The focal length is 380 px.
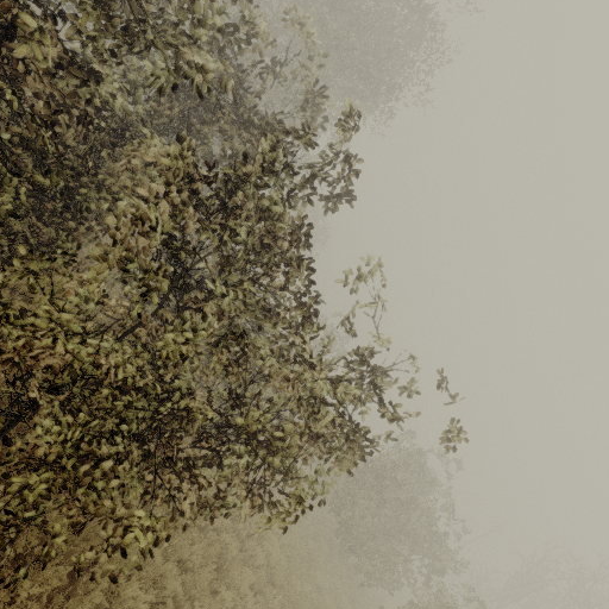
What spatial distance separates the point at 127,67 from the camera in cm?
683

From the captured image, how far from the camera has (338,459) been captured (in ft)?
16.8

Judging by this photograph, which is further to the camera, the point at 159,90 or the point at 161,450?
the point at 161,450

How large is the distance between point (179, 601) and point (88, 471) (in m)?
5.04

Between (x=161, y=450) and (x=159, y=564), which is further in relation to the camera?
(x=159, y=564)

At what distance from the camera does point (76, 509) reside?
11.7 feet

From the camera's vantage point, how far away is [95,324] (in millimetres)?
9297

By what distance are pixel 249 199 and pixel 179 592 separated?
709 centimetres

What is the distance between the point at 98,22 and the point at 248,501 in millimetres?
5080

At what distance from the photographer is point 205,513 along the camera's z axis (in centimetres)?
439

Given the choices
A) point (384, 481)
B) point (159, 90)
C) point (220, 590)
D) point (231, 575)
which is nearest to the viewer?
point (159, 90)

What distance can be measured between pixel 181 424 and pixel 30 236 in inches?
218

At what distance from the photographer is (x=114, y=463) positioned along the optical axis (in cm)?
368

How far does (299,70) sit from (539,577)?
31866mm

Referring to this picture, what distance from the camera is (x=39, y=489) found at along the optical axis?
3431 millimetres

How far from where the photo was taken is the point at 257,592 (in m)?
9.54

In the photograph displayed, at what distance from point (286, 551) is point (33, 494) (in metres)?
10.4

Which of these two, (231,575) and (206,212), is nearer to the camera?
(206,212)

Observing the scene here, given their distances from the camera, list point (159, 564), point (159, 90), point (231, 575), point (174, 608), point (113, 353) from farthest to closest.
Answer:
point (231, 575) > point (174, 608) > point (159, 564) > point (113, 353) > point (159, 90)

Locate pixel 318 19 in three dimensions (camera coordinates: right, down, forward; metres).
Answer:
(0.44, -10.75, 15.17)

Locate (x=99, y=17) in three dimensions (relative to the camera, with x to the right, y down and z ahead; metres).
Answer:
(-2.08, -2.88, 3.87)

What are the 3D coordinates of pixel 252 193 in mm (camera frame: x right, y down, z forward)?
(-554, -1144, 4001)

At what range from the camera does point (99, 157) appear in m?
6.82
